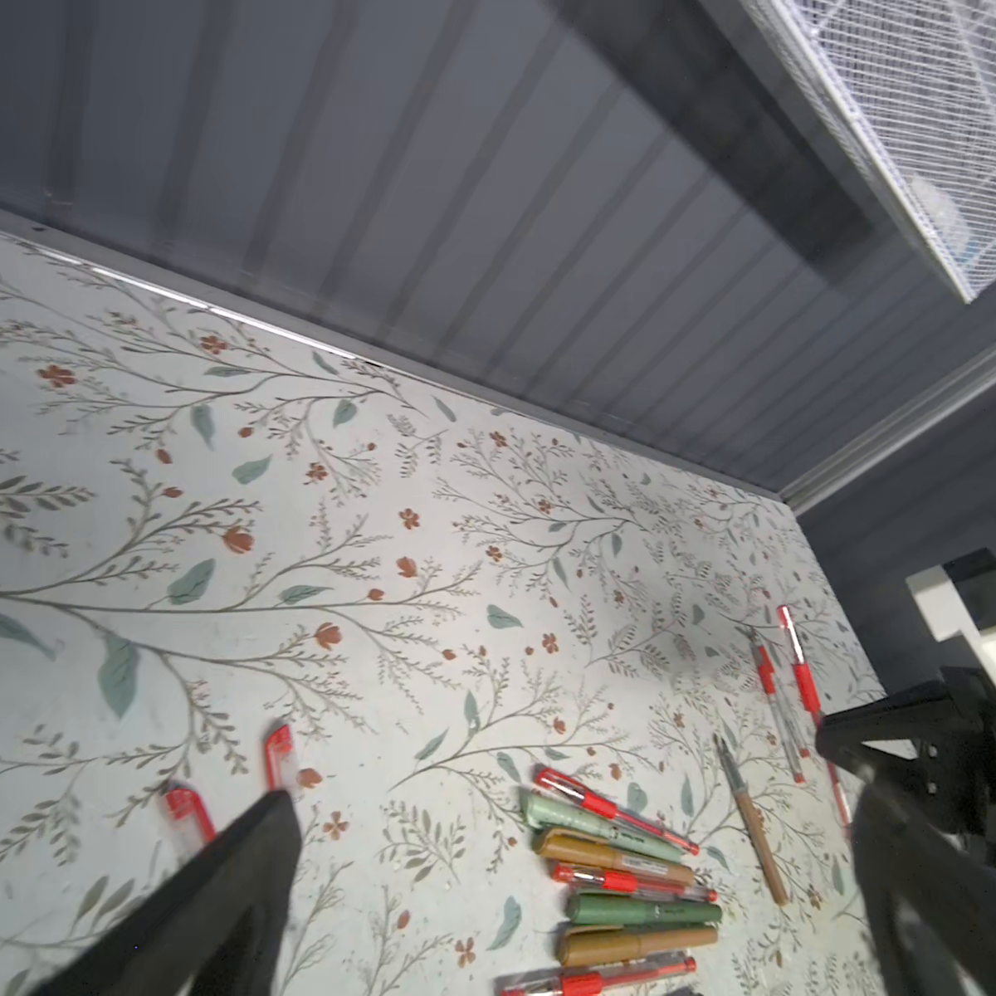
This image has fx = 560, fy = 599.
> Distance between end-effector fingertips and the red pen at (551, 779)? Reply in plain English.
About 11.9 in straight-line.
> Distance of the brown pen at (590, 945) from the gripper fingertips? Reply in plain English.
11.8 in in a straight line.
